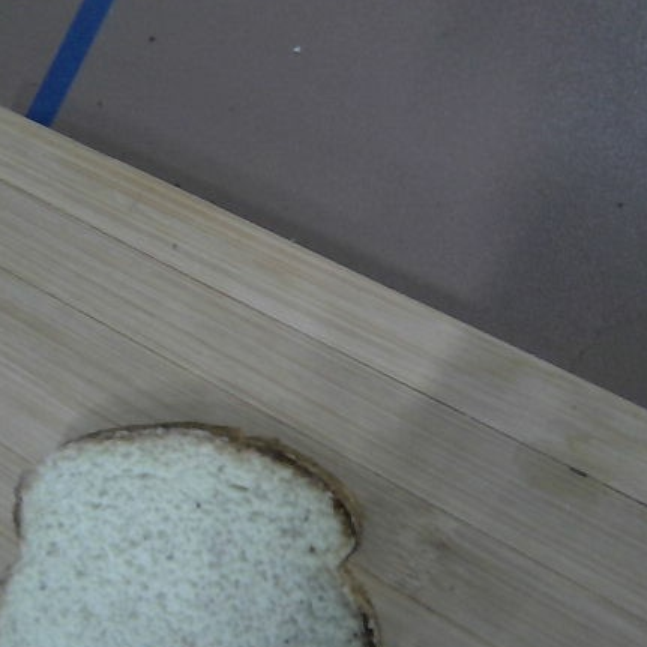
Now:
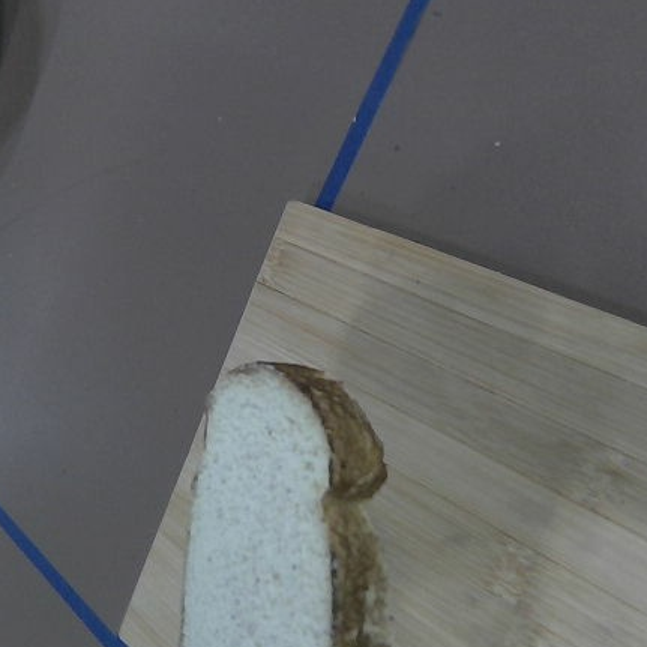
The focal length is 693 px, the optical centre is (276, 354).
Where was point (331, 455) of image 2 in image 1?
moved
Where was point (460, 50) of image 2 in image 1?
out of view
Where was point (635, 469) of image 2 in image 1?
[472, 541]
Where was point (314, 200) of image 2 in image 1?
[26, 106]
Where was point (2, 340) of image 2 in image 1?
out of view
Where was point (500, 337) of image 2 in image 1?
[292, 338]
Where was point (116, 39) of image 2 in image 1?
out of view
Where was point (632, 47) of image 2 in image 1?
out of view
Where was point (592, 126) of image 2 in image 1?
[428, 38]
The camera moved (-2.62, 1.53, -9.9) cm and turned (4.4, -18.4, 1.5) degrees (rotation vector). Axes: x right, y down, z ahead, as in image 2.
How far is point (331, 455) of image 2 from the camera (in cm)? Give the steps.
Match in image 1: it moved, so can't triangulate
Depth by eye ~ 15.4 cm
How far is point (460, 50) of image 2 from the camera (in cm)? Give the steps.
Match in image 1: out of view, so can't triangulate
Depth by eye ~ 30.4 cm
